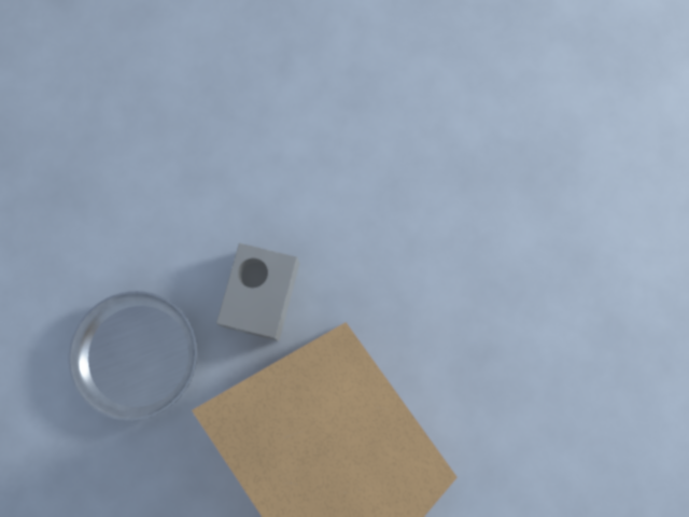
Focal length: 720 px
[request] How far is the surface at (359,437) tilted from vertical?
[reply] about 41°
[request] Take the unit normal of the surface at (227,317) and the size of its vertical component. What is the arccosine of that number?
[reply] about 0°
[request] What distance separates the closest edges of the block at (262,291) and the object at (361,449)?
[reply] about 1.8 centimetres
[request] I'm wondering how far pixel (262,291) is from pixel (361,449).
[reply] about 13.7 centimetres
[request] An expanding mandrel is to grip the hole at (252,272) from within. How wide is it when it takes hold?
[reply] about 2.3 centimetres
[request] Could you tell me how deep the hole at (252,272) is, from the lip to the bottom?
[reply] about 1.9 centimetres
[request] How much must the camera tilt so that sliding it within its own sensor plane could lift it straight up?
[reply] about 79°
